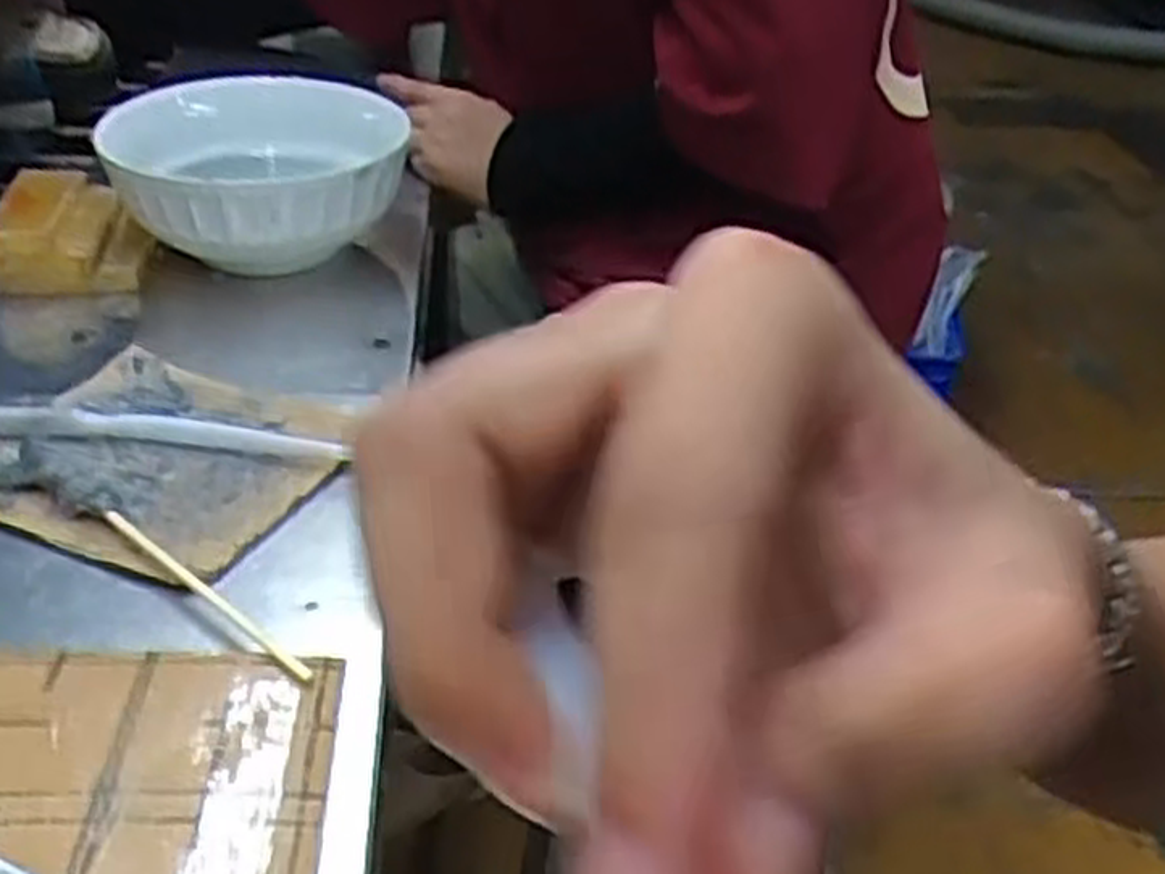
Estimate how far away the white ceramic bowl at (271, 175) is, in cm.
73.1
